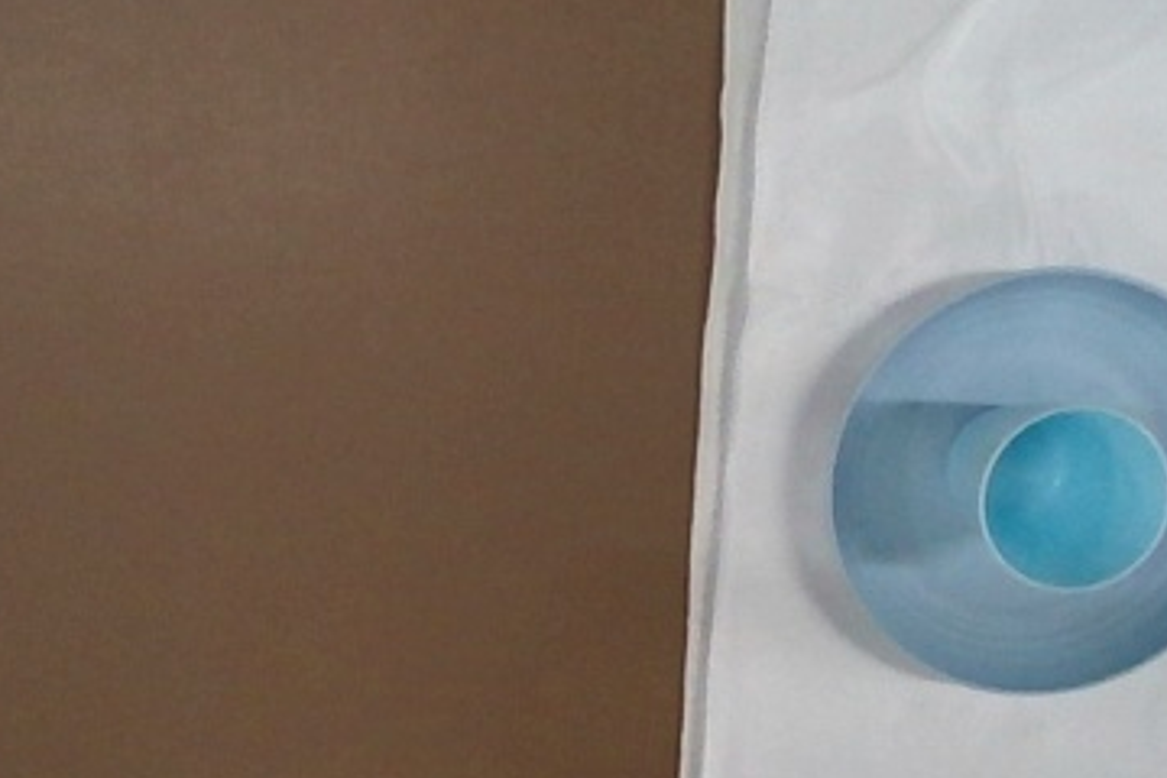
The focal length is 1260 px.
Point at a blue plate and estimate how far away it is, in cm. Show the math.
Location: (1048, 338)
Opposite edges: (1047, 273), (1047, 688)
Size in pixels = 688 - 273 = 415 px
True size ≈ 19.4 cm
Depth = focal length · true size / size in pixels = 1260 · 19.4 / 415 = 58.9 cm
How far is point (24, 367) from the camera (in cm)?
59.9
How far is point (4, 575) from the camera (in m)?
0.619
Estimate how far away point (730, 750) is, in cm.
62.3
